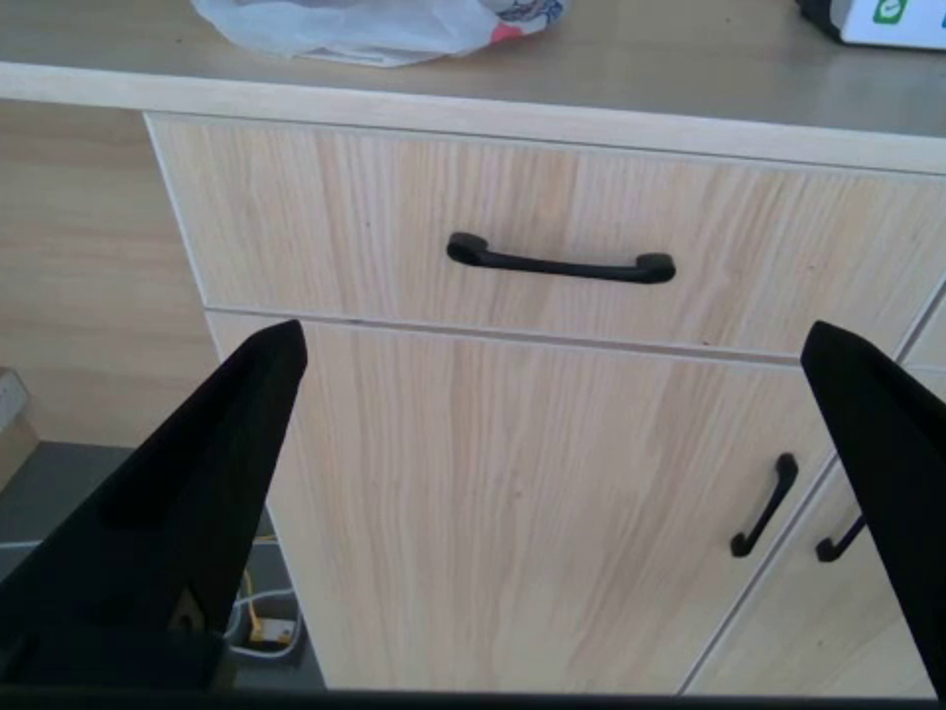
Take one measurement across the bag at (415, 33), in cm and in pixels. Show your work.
Real size ≈ 16.5 cm
Opposite edges: (221, 33), (533, 33)
Size in pixels = 533 - 221 = 312 px
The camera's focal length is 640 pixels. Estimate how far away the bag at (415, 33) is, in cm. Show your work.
Distance from the camera = focal length × real size / size in pixels = 640 × 16.5 / 312 = 33.8 cm
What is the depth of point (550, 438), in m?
0.492
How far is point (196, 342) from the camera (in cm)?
105.4
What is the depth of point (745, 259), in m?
0.367
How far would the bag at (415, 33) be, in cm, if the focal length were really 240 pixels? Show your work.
Distance from the camera = focal length × real size / size in pixels = 240 × 16.5 / 312 = 12.7 cm
